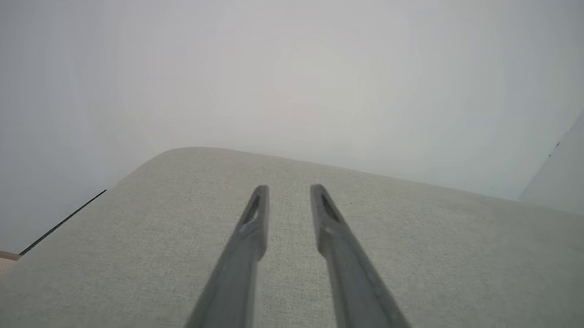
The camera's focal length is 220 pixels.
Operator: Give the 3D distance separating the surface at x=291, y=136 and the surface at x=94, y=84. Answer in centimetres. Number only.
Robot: 53.8
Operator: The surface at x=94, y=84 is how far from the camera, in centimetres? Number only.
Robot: 56.8
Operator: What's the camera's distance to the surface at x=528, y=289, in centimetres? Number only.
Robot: 23.5
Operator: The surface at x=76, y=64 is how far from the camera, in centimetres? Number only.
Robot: 54.7
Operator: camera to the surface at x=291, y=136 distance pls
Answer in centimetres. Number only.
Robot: 61.3
